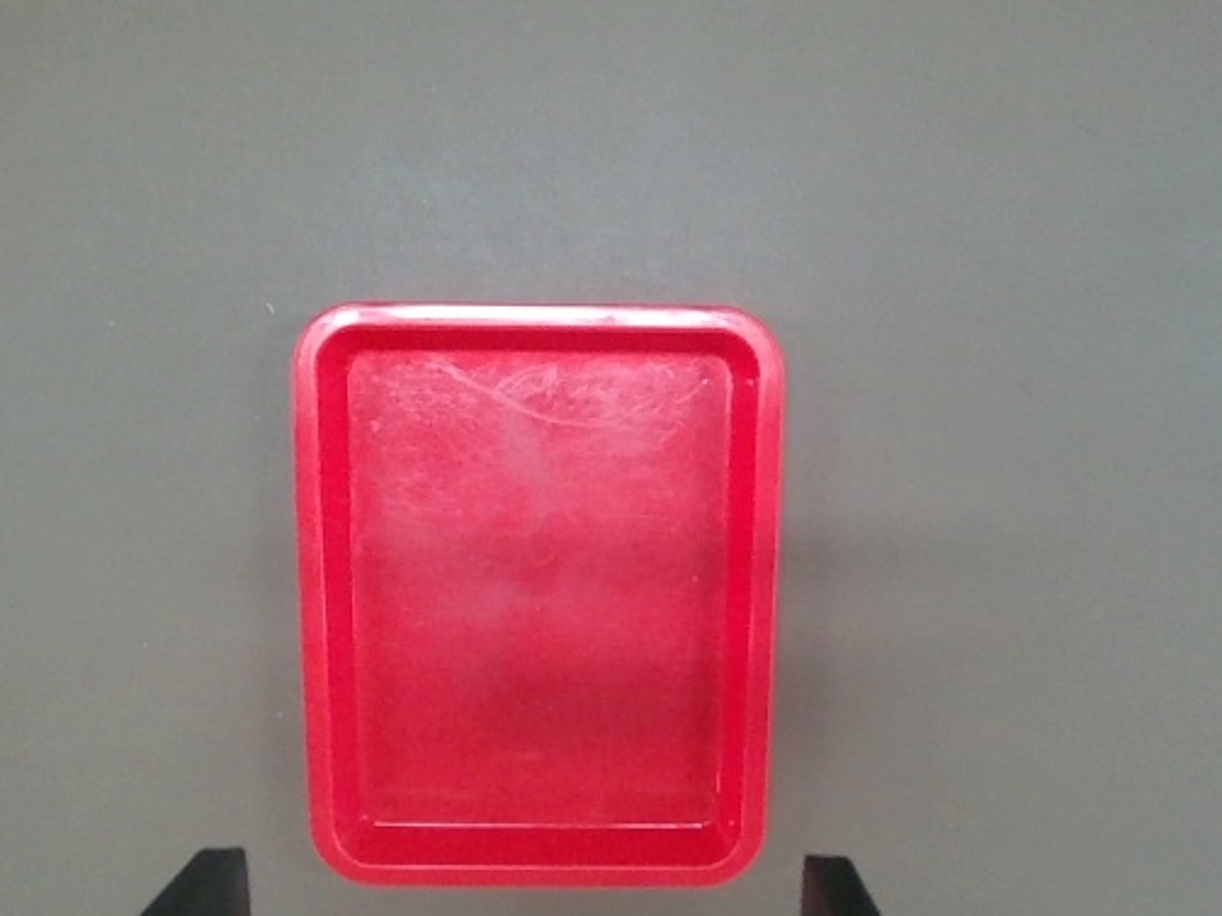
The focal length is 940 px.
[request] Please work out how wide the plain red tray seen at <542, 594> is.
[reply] That'd be about 0.26 metres.
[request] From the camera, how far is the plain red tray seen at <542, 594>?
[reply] Roughly 0.55 metres from the viewpoint.
